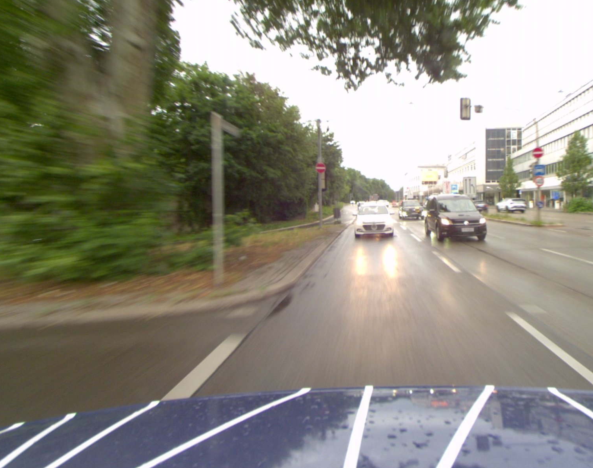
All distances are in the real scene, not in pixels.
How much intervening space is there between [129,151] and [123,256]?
1.93 metres

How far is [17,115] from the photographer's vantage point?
298 inches

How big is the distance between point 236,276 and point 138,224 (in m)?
2.17

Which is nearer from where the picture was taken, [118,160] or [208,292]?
[208,292]

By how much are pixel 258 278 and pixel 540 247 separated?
350 inches

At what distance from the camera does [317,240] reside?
14.7 m

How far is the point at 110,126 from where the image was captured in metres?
7.97

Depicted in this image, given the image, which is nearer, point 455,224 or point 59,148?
point 59,148

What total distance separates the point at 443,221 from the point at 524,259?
4.29m

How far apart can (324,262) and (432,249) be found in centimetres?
381

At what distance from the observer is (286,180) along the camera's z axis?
2949 centimetres

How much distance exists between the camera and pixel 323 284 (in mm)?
7621

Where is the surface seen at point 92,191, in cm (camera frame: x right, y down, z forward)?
(-348, -78, 720)

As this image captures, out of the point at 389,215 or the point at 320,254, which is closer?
the point at 320,254

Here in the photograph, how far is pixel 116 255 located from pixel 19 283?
177cm

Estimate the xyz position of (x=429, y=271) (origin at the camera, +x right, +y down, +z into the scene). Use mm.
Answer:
(3120, 886, 7905)

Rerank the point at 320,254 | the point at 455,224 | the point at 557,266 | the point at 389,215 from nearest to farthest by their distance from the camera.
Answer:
the point at 557,266, the point at 320,254, the point at 455,224, the point at 389,215

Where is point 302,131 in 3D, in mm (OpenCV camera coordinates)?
(752, -9250, 32069)

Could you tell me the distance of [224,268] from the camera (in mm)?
9327

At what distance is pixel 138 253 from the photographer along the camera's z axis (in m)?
7.26

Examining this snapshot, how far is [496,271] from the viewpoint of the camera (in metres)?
7.40

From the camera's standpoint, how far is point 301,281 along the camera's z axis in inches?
304

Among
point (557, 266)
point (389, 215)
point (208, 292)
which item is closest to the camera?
point (208, 292)
